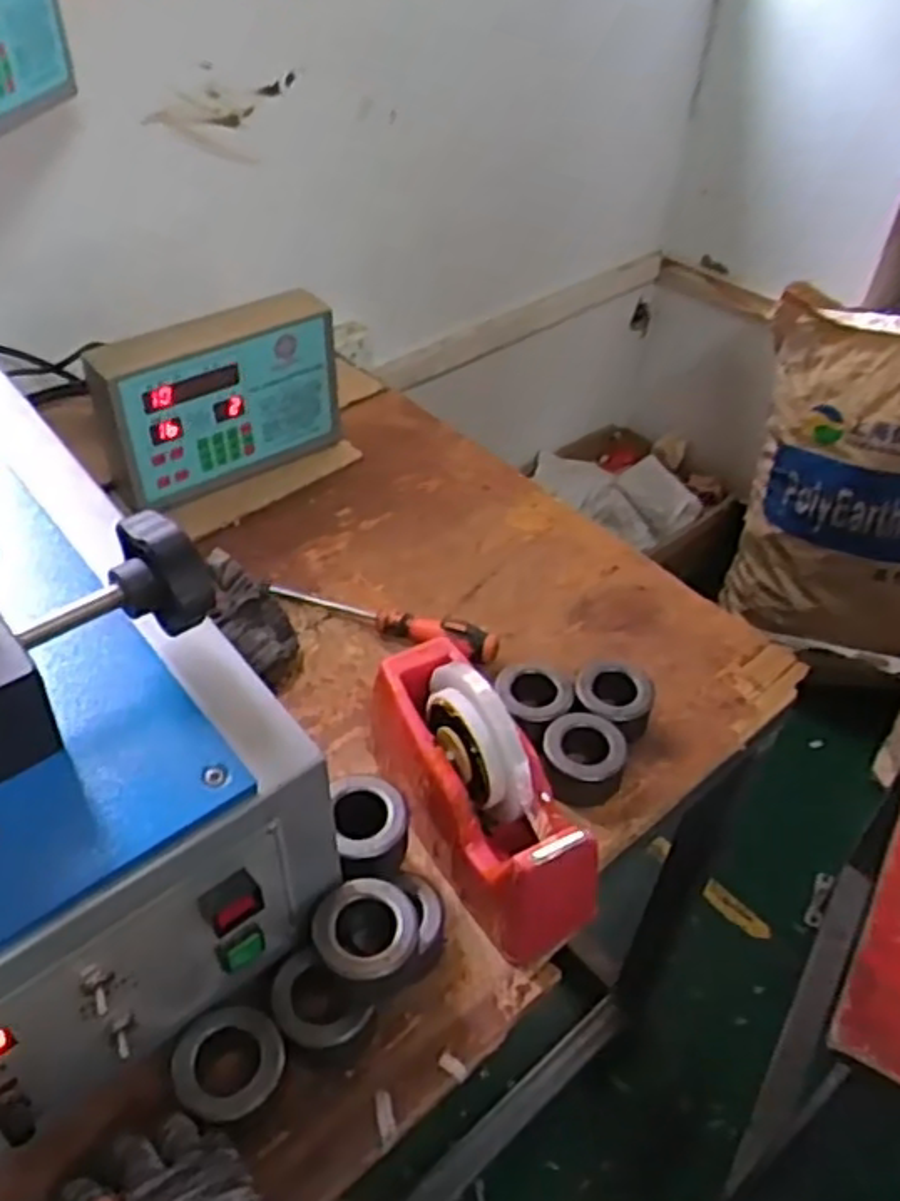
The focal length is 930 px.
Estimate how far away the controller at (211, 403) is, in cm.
89.8
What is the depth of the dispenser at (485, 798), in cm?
62.1
